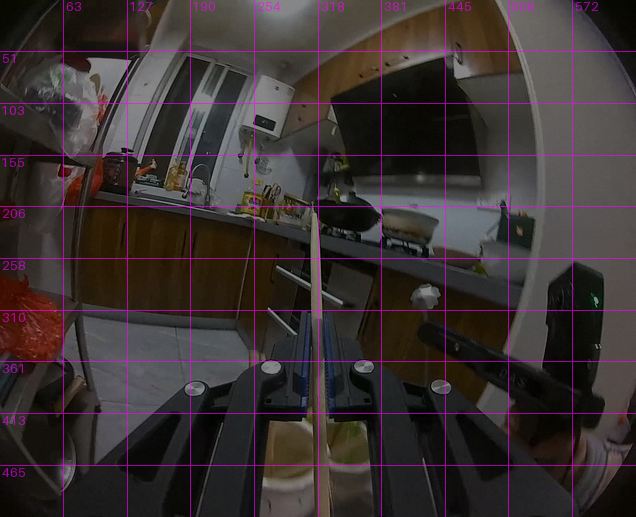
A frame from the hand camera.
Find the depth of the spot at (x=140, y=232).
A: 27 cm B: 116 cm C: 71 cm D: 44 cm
B

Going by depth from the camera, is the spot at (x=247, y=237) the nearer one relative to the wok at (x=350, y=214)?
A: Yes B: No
B

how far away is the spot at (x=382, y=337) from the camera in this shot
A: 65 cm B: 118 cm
A

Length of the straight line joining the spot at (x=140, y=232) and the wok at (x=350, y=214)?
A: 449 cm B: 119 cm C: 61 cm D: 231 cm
B

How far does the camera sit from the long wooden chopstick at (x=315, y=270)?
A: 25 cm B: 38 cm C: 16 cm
C

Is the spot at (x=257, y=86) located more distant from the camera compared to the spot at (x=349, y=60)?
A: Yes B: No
A

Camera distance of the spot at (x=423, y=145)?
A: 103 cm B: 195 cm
A

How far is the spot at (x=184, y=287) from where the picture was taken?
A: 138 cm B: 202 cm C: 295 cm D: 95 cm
A

